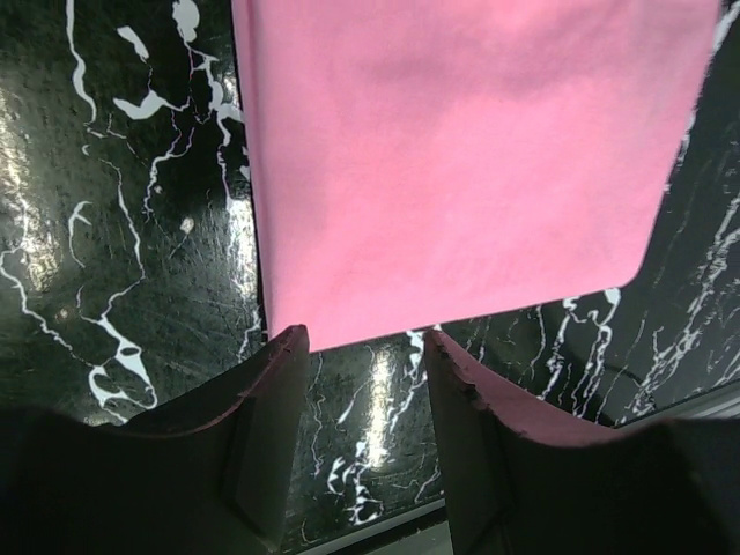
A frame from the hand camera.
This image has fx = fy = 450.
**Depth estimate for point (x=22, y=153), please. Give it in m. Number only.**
0.153

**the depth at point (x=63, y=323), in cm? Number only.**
18.5

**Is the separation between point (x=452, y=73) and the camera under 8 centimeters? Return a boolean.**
False

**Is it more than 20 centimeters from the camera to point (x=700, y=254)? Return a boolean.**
True

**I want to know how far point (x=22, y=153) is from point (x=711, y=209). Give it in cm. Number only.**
43.7

